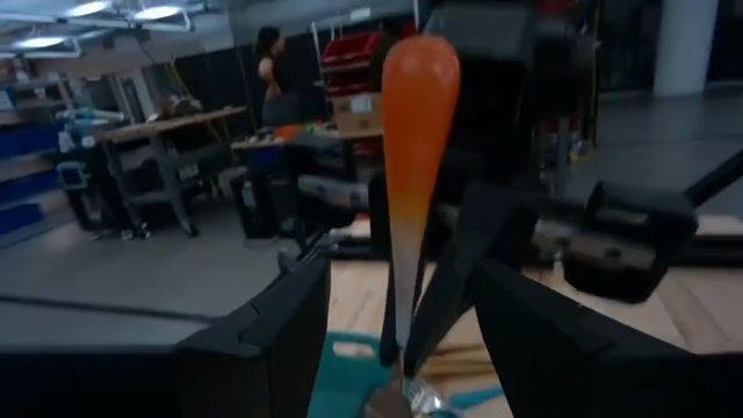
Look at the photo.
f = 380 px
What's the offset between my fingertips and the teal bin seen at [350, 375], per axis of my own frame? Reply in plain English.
3.7 centimeters left, 24.7 centimeters down and 22.3 centimeters forward, relative to the hand.
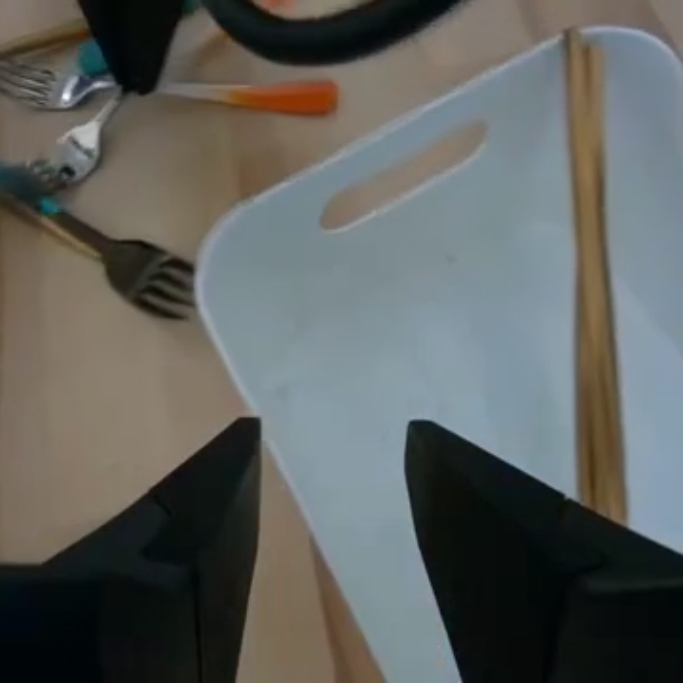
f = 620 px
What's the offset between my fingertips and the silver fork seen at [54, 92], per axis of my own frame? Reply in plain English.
12.4 centimeters left, 7.1 centimeters up and 22.3 centimeters forward, relative to the hand.
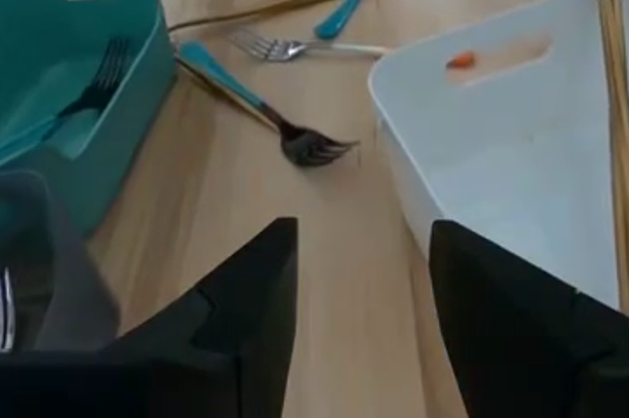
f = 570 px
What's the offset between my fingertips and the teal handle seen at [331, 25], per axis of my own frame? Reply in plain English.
0.4 centimeters left, 0.2 centimeters up and 32.7 centimeters forward, relative to the hand.
